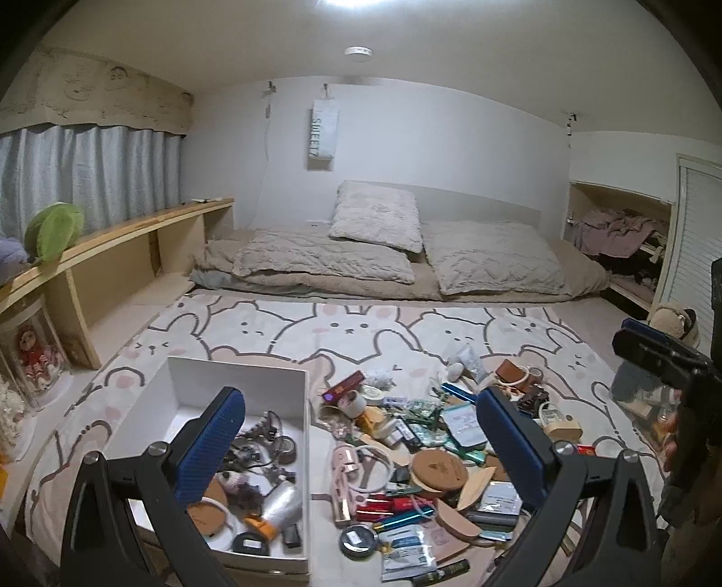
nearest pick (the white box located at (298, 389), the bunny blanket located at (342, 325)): the white box
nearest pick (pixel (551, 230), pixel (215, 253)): pixel (215, 253)
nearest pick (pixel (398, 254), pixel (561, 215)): pixel (398, 254)
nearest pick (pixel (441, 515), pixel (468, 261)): pixel (441, 515)
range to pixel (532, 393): 49.2 cm
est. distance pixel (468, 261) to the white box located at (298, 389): 86.0 cm
